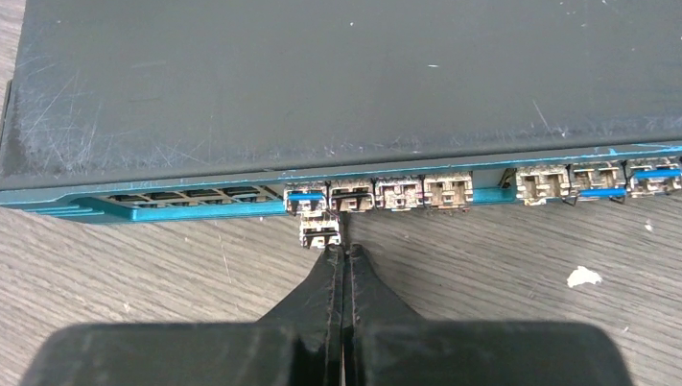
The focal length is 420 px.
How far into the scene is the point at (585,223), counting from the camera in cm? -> 14 centimetres.
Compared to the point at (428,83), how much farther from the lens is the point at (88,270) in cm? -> 5 centimetres.
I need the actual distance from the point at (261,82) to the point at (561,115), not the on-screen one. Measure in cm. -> 9 centimetres.
